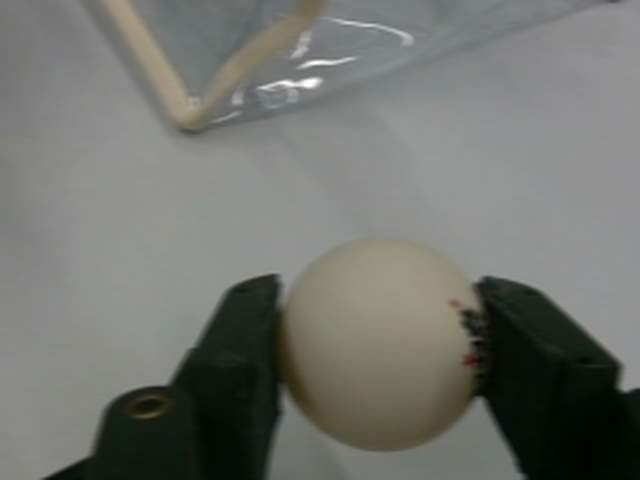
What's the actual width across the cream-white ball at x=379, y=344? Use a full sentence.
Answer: Edge to edge, the cream-white ball at x=379, y=344 spans 31 millimeters.
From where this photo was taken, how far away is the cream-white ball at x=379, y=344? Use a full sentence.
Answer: From the lens, the cream-white ball at x=379, y=344 is about 70 millimeters away.
